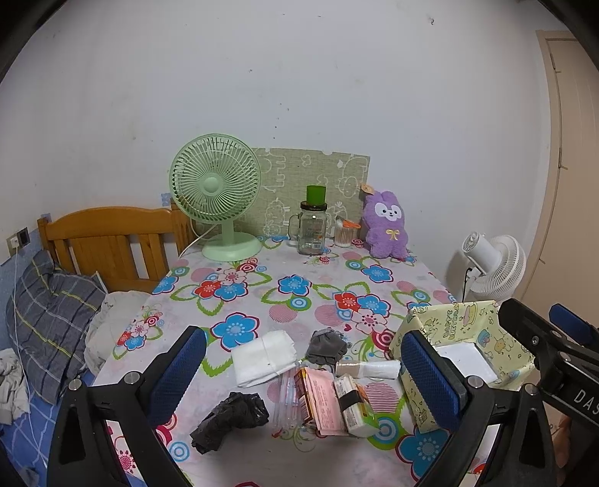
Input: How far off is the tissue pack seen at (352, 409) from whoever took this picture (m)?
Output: ~0.200 m
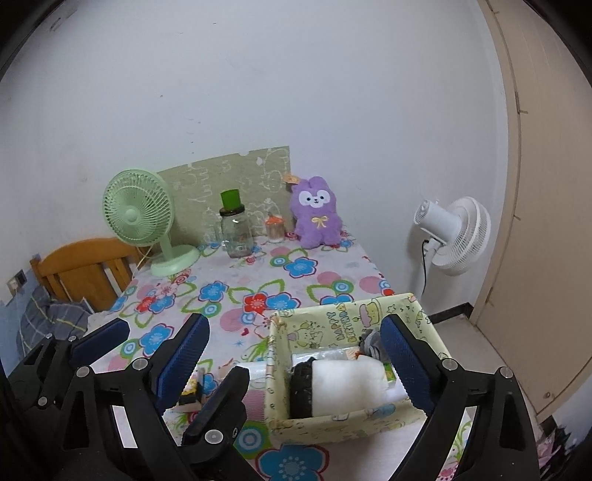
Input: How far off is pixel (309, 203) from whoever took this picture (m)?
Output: ~0.634 m
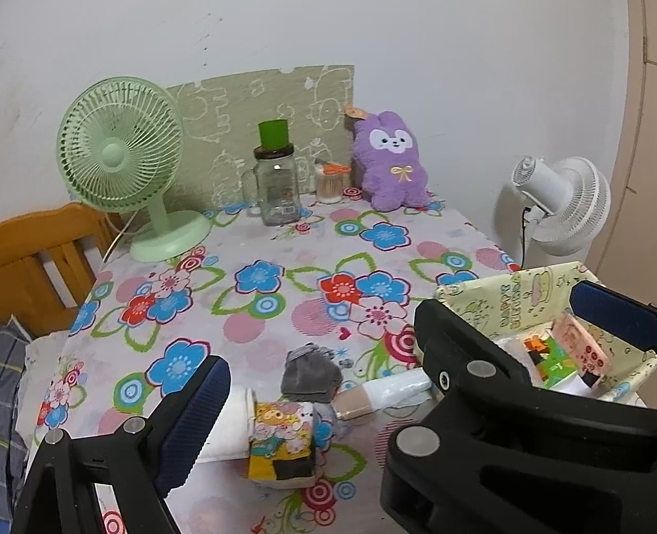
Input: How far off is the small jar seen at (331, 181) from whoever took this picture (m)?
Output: ~0.622 m
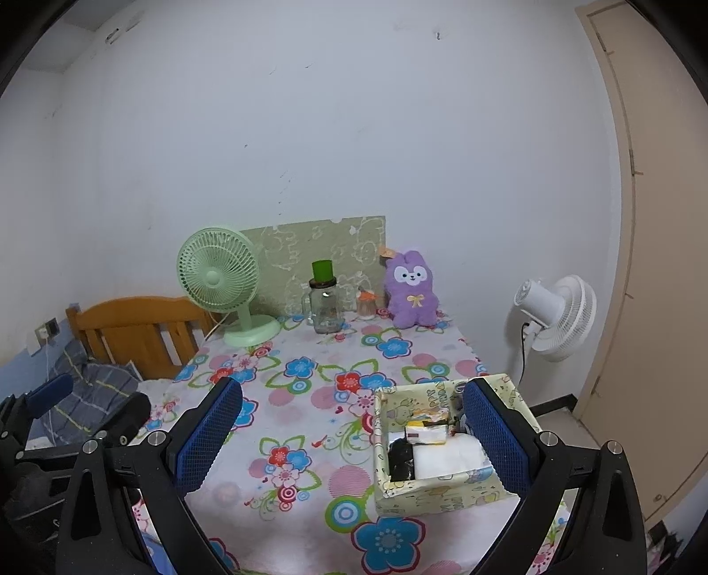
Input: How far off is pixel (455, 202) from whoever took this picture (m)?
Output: ~0.735 m
